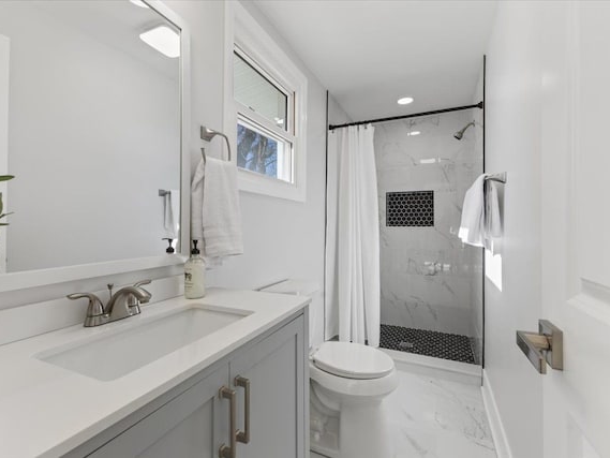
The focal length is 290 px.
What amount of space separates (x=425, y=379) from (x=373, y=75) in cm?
249

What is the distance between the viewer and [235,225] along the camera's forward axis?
1.26 metres

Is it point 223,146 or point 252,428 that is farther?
point 223,146

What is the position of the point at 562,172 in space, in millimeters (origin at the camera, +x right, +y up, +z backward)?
(436, 96, -495)

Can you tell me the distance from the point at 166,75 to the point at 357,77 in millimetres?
1802

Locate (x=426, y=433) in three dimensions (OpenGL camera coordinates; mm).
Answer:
(694, -1173, -1670)

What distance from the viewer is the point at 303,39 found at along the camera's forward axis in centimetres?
197

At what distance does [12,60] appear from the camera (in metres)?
0.74

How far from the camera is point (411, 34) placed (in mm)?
1919

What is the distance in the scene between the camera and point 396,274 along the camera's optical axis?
132 inches

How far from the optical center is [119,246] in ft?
3.18

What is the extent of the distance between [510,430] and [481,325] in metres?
1.04

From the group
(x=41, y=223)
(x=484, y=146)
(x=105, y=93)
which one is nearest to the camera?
(x=41, y=223)

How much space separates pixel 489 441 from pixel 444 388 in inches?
20.8

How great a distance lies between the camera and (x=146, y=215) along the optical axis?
3.50 feet

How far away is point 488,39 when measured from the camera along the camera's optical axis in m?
1.95

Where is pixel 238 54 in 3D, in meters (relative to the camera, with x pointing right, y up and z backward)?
(-0.38, 1.00, -1.65)

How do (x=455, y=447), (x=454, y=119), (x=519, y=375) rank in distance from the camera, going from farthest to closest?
(x=454, y=119), (x=455, y=447), (x=519, y=375)

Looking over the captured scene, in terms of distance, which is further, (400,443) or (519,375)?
(400,443)

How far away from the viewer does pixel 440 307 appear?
3.17 meters

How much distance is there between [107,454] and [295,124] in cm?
207

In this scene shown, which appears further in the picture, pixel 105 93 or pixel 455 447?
pixel 455 447

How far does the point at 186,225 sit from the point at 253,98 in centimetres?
101
